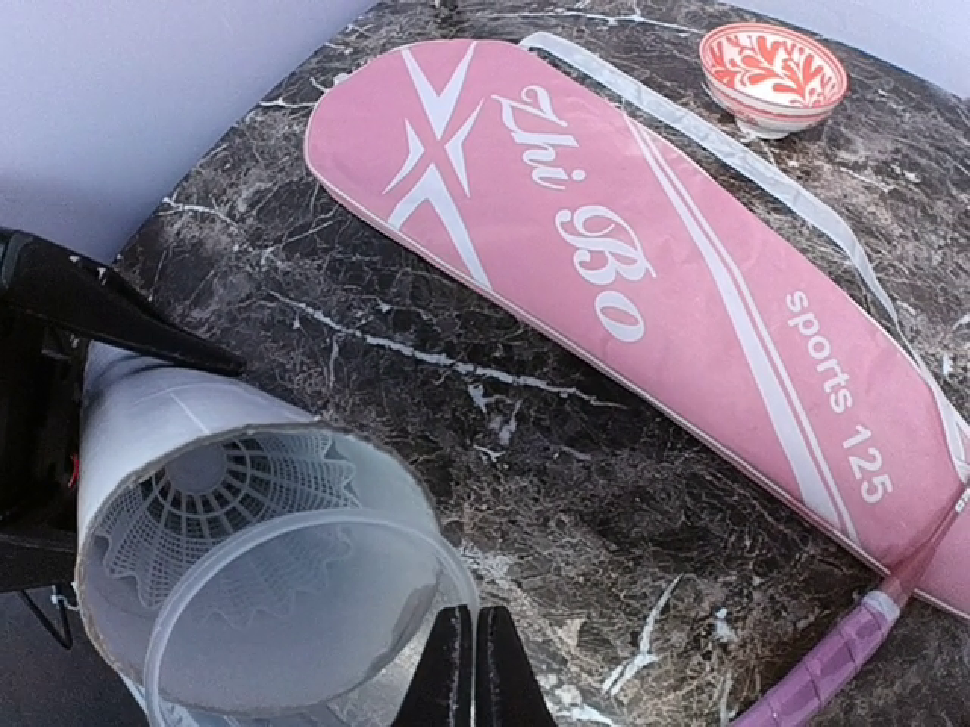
- The pink fabric racket cover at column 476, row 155: nearer than 0.8m to the end effector's fingertips?
= Yep.
